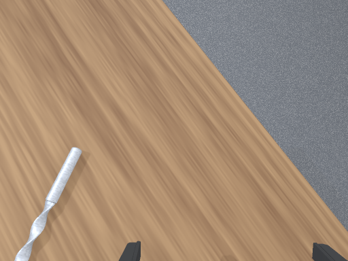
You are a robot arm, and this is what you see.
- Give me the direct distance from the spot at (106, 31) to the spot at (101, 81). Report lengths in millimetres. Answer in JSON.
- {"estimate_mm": 41}
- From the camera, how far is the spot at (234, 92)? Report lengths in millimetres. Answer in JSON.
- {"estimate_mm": 186}
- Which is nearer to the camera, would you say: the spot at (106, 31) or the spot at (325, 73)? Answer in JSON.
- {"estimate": "spot at (106, 31)"}
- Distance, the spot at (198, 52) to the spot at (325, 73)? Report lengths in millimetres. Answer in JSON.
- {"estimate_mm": 1483}
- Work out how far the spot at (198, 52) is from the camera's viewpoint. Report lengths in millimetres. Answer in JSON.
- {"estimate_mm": 193}
